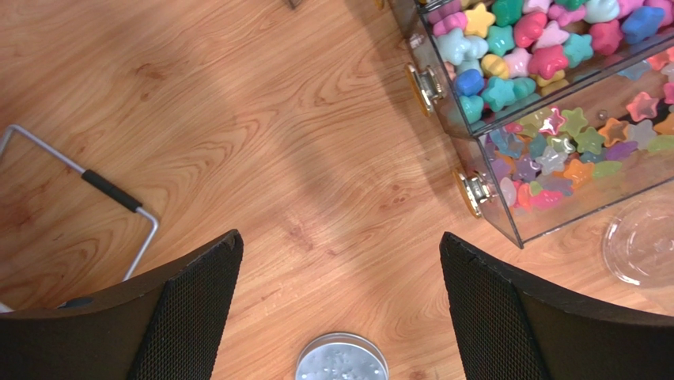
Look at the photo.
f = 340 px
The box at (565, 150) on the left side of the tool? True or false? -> False.
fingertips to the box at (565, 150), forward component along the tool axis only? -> Around 11.0 cm forward.
